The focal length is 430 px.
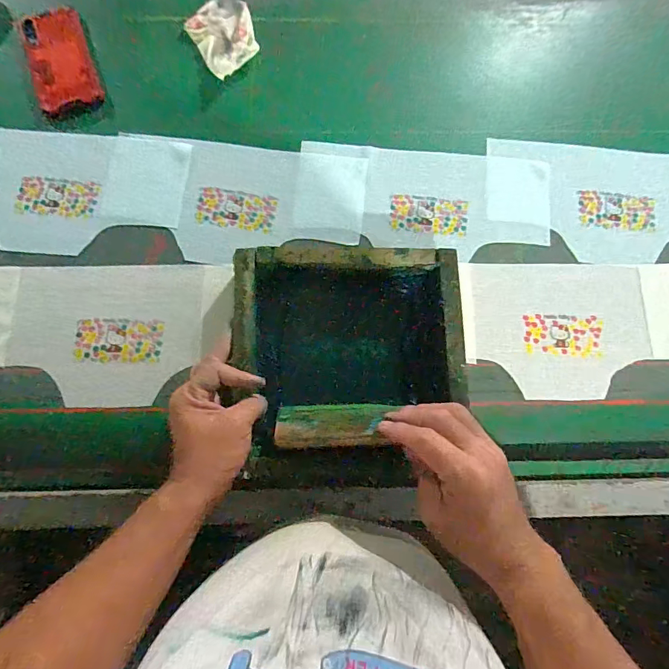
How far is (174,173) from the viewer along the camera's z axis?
1.811 feet

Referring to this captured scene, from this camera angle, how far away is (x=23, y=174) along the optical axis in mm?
548

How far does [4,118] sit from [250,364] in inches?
23.07

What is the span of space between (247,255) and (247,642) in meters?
0.355

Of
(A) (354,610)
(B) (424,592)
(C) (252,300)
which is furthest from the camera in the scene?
(C) (252,300)

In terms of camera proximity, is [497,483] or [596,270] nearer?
[497,483]

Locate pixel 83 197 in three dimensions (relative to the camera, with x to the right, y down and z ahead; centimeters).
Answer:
(-32.1, -17.6, 54.6)

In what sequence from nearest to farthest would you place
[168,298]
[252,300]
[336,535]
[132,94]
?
1. [336,535]
2. [252,300]
3. [168,298]
4. [132,94]

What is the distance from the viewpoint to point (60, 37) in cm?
58.9

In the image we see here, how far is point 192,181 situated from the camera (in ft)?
1.804

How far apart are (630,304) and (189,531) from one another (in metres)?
0.560

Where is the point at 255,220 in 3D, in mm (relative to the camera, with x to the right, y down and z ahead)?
(-100, -146, 543)

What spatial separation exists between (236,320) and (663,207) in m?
0.569

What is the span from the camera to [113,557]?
35.7 centimetres

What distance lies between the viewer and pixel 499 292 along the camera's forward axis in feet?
1.724

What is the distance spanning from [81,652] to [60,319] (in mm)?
345

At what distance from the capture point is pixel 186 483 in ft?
1.257

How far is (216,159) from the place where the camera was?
554 mm

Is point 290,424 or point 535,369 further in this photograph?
point 535,369

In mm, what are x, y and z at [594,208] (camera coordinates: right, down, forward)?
(340, -165, 558)

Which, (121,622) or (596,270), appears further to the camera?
(596,270)

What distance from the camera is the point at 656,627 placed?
0.784m
